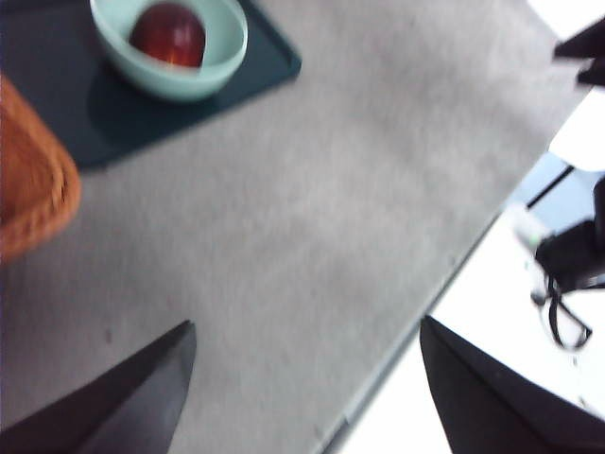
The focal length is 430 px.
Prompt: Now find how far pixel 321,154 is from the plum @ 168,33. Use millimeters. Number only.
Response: 172

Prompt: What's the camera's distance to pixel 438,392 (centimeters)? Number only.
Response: 10.8

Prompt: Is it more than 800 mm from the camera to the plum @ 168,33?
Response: no

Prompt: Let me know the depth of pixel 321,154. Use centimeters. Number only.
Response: 43.0

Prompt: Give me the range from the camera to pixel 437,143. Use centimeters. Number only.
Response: 51.5

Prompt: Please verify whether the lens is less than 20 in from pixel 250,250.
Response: yes

